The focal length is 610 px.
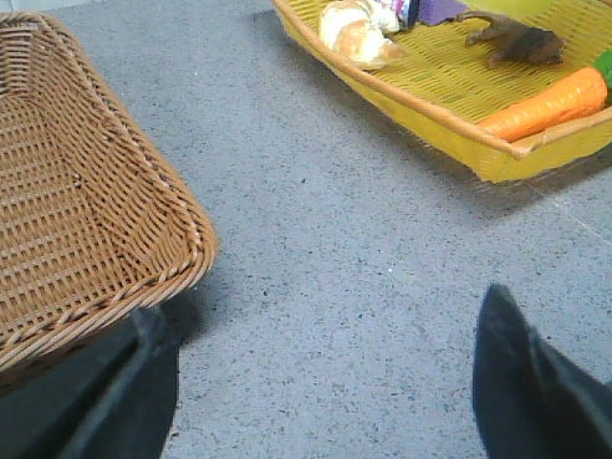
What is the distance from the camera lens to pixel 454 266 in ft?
1.34

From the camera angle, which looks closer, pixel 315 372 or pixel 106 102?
pixel 315 372

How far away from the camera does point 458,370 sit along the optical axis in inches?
13.70

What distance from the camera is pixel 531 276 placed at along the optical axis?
1.320 ft

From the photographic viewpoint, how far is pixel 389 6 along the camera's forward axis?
0.62 m

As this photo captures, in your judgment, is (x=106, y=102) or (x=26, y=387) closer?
(x=26, y=387)

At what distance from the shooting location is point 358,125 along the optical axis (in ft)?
1.74

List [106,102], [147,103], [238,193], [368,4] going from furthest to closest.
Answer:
[368,4] > [147,103] > [238,193] > [106,102]

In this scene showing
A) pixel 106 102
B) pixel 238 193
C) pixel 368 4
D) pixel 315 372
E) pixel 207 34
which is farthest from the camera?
pixel 207 34

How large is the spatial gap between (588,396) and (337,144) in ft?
1.44

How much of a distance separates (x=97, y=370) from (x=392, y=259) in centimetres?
33.6

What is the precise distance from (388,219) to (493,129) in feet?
0.36

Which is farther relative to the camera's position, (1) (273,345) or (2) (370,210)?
(2) (370,210)

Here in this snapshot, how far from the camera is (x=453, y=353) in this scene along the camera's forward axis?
1.170 feet

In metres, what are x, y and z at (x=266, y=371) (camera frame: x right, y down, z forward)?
(-0.022, 0.080, 0.346)

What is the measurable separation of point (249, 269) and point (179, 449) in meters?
0.13

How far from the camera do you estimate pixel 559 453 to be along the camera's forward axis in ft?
0.27

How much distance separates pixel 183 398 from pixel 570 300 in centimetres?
24.6

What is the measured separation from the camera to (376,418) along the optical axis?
0.33 meters

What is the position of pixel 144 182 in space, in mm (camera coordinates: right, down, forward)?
(-98, -29, 377)

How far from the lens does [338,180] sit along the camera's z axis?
0.47 metres

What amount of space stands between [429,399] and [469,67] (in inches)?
14.84

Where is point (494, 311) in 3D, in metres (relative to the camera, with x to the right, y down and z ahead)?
(0.033, 0.014, 0.106)
